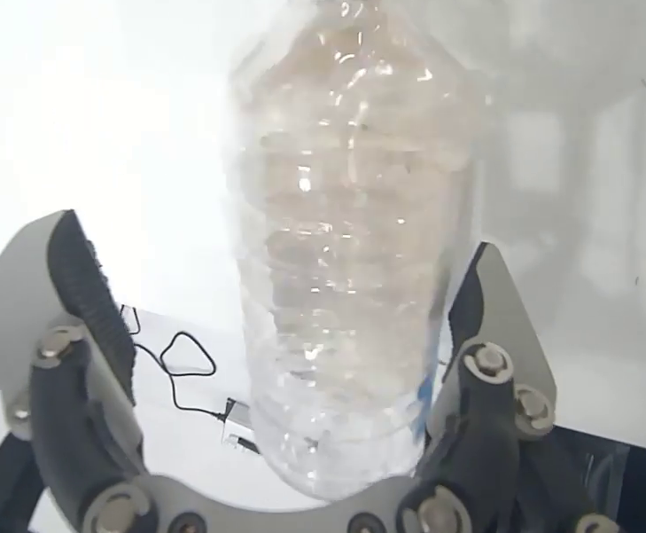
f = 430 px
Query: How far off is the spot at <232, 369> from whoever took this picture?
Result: 45.2 in
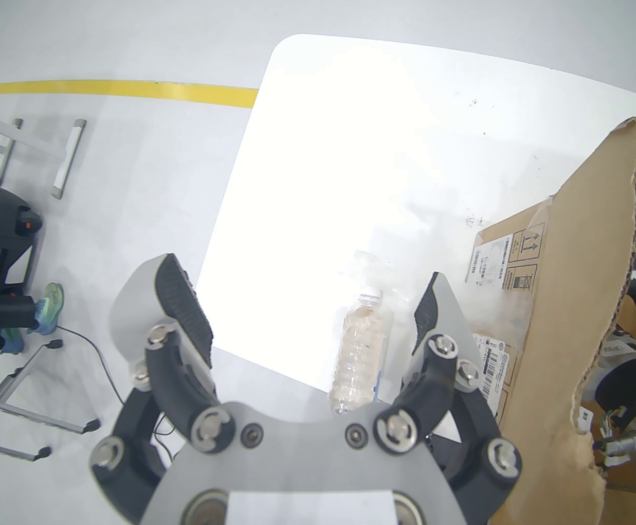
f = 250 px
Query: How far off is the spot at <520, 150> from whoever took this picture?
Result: 14.4 in
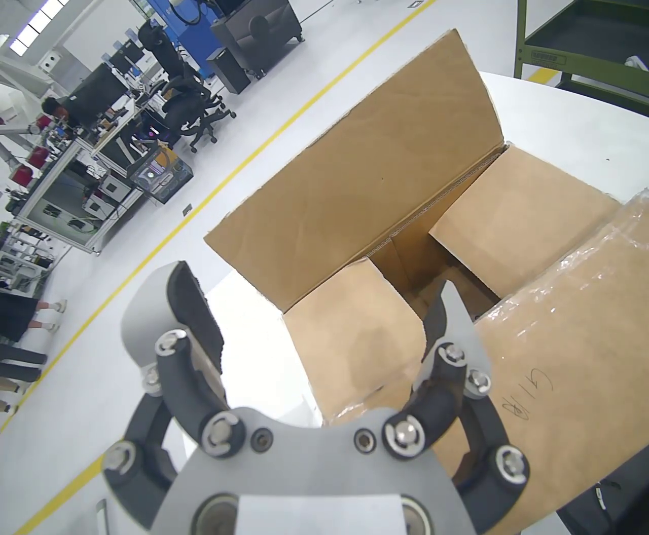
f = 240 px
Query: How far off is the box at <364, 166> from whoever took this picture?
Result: 9.3 in
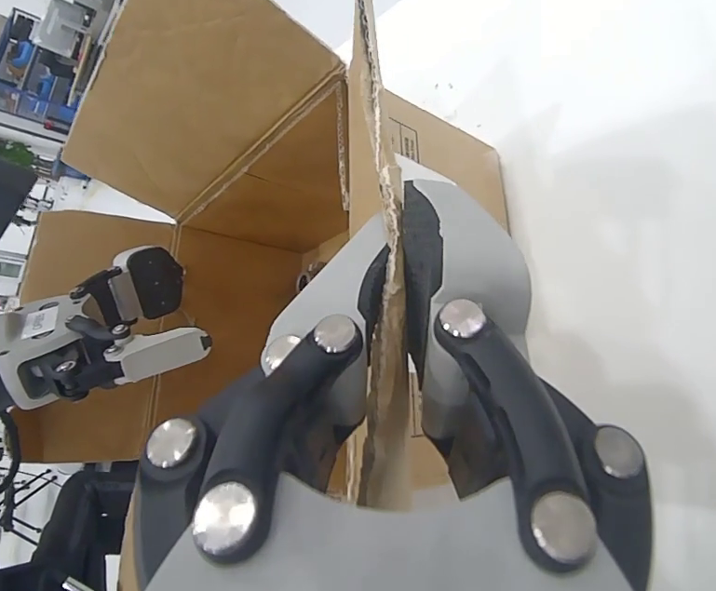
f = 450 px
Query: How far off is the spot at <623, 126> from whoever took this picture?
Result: 10.6 in
